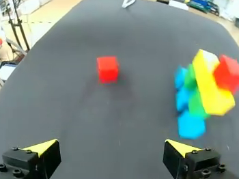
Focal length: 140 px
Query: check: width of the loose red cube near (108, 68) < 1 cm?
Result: no
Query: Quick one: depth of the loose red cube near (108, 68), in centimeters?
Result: Roughly 22.8 cm.
